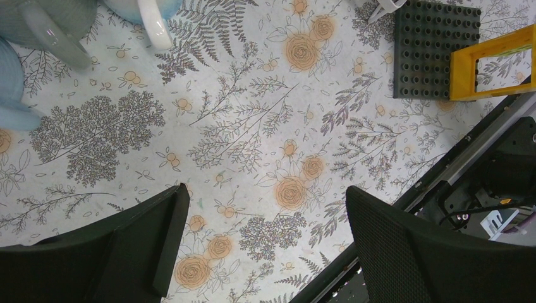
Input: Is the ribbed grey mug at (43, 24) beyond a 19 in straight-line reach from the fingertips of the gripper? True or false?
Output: false
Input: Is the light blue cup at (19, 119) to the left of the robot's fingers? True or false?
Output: true
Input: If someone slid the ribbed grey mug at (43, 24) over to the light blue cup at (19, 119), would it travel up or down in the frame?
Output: down
